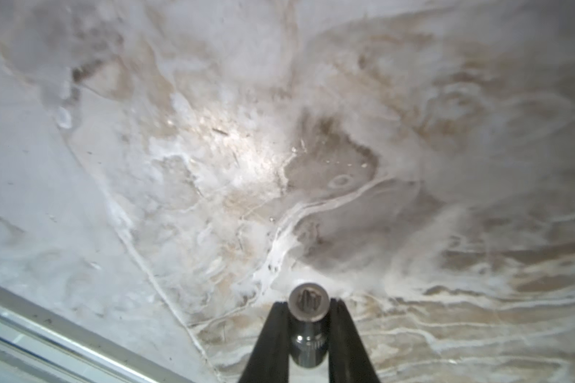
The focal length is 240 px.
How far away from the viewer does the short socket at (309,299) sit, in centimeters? 8.5cm
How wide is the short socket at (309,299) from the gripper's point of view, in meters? 0.013m
